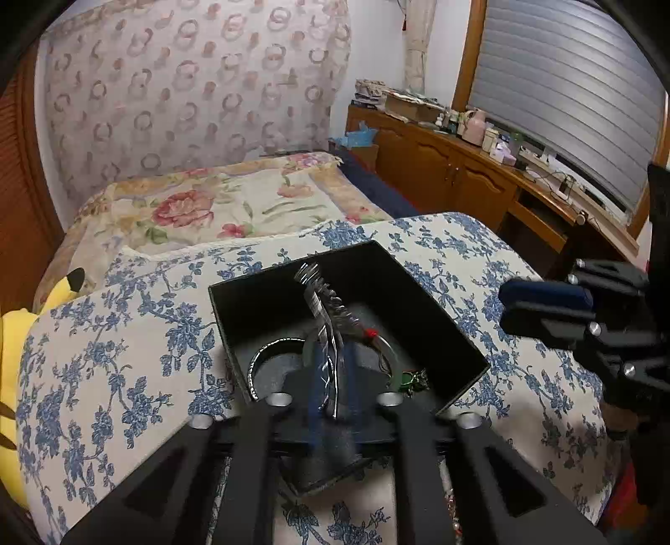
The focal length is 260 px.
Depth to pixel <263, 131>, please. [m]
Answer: approx. 1.643 m
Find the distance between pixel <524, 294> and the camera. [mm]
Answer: approx. 110 mm
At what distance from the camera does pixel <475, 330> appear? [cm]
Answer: approx. 22.0 cm
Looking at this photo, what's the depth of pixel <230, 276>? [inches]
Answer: approx. 9.0 in
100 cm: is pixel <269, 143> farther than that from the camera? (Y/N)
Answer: Y
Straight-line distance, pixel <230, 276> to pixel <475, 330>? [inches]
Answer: approx. 9.5 in
